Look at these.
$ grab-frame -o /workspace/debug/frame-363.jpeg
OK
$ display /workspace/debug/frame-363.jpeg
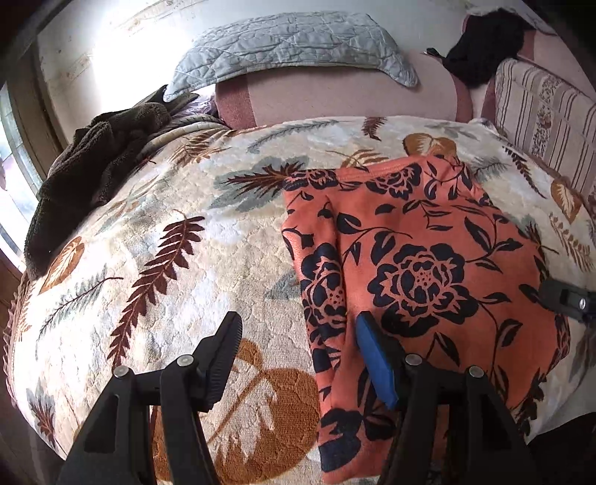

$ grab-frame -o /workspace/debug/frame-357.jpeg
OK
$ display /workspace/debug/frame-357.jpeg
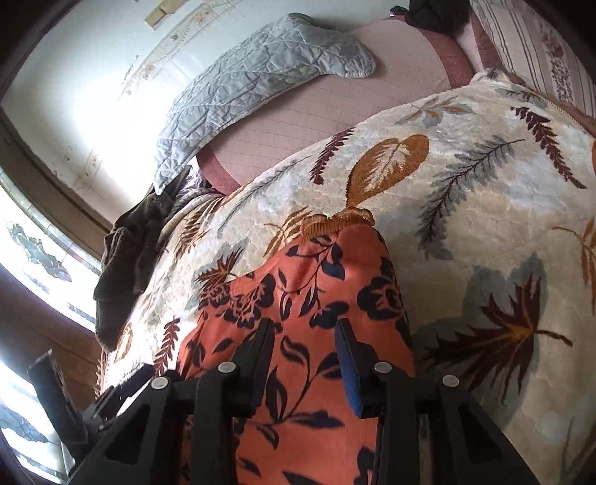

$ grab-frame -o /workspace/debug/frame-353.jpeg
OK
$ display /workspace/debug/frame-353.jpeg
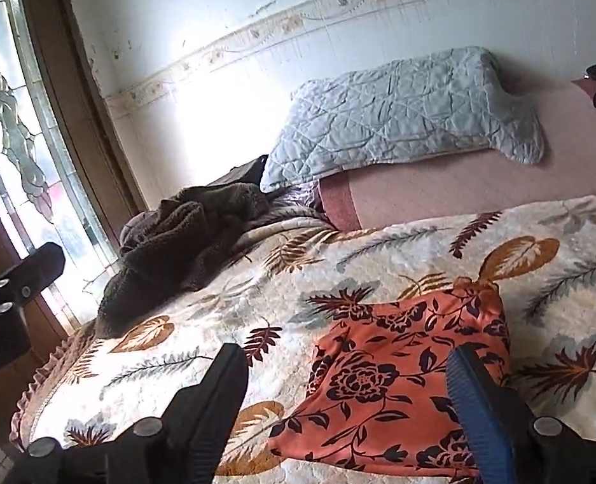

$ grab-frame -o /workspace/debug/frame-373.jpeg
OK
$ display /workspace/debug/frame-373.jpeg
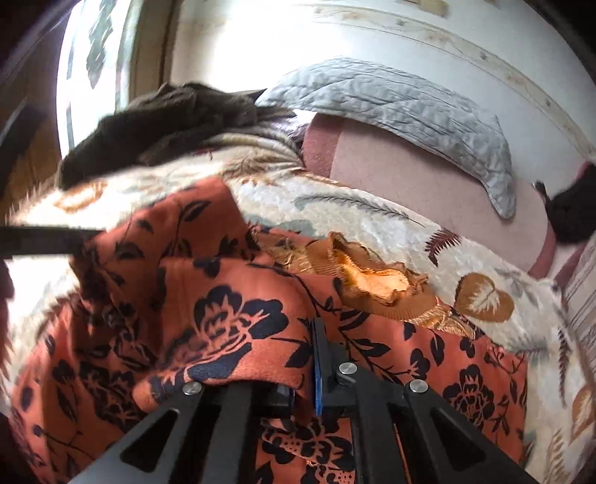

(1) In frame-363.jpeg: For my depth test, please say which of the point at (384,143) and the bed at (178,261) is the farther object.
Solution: The point at (384,143)
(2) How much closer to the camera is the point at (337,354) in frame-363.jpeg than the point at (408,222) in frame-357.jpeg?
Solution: 11.5 centimetres
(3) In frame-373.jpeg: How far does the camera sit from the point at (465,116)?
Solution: 32.7 centimetres
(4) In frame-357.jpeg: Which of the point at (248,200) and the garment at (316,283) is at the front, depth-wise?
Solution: The garment at (316,283)
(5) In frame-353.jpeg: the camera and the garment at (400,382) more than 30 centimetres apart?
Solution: Yep
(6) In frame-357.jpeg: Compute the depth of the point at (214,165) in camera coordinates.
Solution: 56.0 centimetres
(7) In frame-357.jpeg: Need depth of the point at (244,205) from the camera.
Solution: 46.2 centimetres
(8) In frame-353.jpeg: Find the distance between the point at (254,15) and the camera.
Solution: 109.2 centimetres
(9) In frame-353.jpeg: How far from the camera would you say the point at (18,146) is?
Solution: 105.4 centimetres
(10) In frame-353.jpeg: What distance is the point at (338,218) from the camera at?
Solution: 98.7 centimetres
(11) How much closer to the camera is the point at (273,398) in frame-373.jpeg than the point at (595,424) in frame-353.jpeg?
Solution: 21.5 centimetres
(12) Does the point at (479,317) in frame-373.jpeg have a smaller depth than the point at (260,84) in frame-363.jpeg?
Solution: Yep
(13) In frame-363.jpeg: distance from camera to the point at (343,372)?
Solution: 9.9 centimetres
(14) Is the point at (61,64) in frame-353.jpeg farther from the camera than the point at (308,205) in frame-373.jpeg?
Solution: Yep
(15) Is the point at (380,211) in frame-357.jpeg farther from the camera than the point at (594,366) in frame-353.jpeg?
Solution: Nope
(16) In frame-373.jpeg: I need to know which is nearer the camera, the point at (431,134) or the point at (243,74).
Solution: The point at (431,134)
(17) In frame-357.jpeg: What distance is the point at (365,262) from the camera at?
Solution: 15.9 centimetres
